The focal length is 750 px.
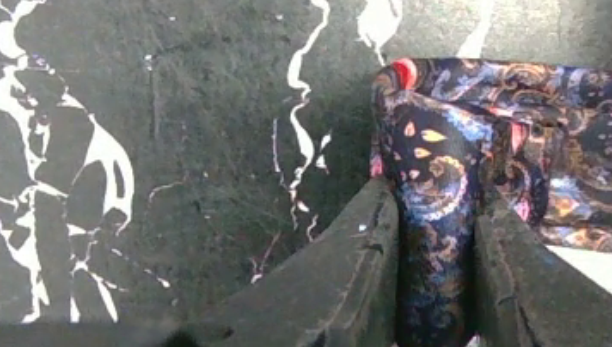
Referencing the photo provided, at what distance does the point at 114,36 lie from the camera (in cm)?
21.6

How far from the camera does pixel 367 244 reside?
0.353ft

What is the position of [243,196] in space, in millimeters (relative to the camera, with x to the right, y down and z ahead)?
(-17, 6, 219)

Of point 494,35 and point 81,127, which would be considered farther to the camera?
point 81,127

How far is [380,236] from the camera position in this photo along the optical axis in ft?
0.369

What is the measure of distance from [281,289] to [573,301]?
3.5cm

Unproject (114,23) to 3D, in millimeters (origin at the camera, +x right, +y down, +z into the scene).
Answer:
(-52, -42, 216)

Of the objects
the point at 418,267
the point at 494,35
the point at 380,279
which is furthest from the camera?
the point at 494,35

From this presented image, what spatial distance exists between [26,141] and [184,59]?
50 mm

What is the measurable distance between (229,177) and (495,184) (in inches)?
3.66

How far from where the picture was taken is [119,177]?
0.732 feet

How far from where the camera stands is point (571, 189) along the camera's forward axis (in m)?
0.174

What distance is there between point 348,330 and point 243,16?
0.146 metres

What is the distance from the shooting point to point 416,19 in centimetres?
20.4

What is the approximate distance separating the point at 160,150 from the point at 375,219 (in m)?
0.113

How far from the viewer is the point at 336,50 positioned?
20.8cm

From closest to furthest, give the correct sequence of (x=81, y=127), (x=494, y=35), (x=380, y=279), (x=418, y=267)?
1. (x=380, y=279)
2. (x=418, y=267)
3. (x=494, y=35)
4. (x=81, y=127)

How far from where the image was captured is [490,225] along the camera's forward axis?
0.114 m

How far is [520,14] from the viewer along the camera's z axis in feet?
0.654

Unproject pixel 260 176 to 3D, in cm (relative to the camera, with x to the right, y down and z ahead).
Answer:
(-1.2, 0.0, 21.7)

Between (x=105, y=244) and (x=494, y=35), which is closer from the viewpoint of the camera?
(x=494, y=35)

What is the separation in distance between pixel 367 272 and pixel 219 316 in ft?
0.069

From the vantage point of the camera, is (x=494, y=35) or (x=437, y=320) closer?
(x=437, y=320)
